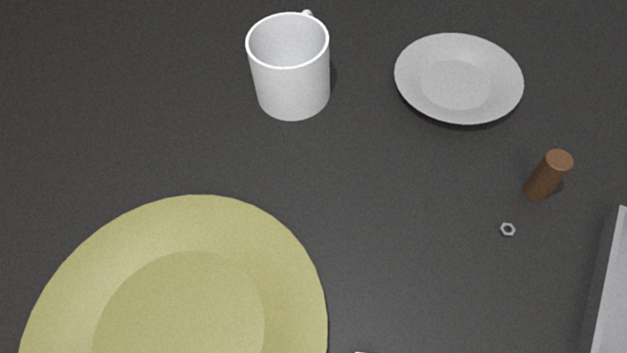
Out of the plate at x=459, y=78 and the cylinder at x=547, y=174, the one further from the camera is the plate.
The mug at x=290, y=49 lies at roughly five hundred twenty-eight millimetres from the camera.
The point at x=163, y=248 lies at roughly four hundred twenty-two millimetres from the camera.
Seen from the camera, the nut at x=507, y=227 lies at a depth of four hundred twenty millimetres.
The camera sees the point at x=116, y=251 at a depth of four hundred seventeen millimetres.
